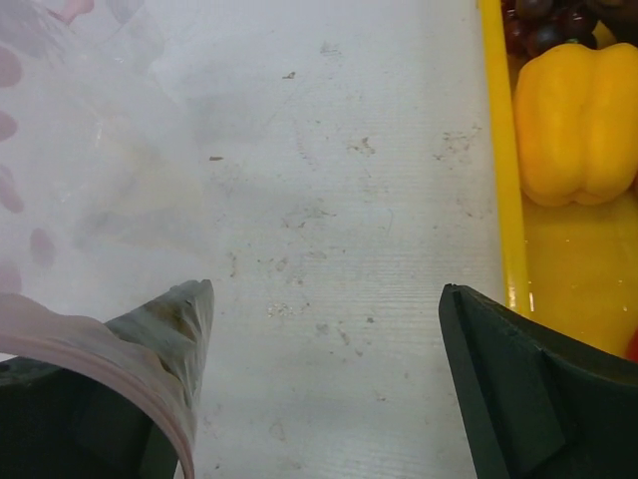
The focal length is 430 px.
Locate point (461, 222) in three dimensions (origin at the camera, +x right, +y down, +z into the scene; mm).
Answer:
(95, -12, 285)

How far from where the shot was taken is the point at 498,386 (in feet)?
0.33

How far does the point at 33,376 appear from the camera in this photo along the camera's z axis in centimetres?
7.0

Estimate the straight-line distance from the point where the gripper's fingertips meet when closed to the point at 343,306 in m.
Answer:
0.15

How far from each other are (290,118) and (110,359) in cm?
29.1

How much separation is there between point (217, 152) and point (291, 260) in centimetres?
11.8

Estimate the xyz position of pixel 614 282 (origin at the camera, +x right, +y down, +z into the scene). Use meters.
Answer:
(0.174, 0.025, 0.246)

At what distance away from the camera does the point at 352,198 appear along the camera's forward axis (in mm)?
314

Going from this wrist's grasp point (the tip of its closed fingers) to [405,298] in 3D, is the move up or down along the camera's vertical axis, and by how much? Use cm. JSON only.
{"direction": "down", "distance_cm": 2.1}

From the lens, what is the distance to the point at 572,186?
0.728 feet

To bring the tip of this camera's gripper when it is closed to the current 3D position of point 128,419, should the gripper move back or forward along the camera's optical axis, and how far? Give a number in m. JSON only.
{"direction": "back", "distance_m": 0.057}

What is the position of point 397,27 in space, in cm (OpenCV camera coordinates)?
(6.3, -16.9, 34.2)

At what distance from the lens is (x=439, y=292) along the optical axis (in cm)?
27.7

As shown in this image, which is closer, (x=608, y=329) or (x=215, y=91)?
(x=608, y=329)

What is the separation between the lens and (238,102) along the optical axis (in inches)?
14.52

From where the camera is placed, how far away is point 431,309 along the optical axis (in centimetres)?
27.6

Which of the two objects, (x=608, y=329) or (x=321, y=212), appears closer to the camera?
(x=608, y=329)

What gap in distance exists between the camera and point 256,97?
0.36 m

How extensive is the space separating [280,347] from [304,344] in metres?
0.02

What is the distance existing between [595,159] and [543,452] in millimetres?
186

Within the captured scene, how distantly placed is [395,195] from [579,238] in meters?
0.12

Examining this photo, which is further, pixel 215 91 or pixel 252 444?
pixel 215 91

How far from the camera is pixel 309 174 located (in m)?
0.33

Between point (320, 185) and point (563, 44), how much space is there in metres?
0.18

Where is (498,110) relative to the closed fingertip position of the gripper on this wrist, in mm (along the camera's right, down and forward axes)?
(97, -89, 85)

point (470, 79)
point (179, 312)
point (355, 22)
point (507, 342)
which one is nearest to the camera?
point (507, 342)

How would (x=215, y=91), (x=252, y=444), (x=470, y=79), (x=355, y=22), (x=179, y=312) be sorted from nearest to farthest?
1. (x=179, y=312)
2. (x=252, y=444)
3. (x=470, y=79)
4. (x=355, y=22)
5. (x=215, y=91)
